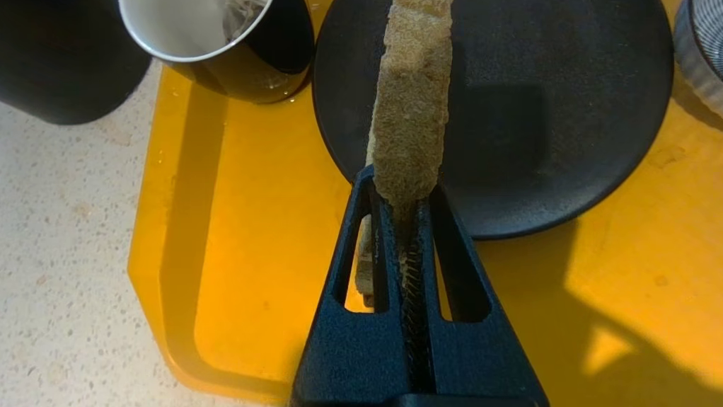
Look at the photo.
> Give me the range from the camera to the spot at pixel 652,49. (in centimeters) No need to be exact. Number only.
24
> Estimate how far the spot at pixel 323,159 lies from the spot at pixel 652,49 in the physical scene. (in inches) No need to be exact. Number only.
7
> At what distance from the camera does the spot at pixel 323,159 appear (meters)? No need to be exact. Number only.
0.29
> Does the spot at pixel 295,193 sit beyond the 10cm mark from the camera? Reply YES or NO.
YES.
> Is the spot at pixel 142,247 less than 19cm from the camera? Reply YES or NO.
NO.
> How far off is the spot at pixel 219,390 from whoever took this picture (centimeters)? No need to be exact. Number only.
27
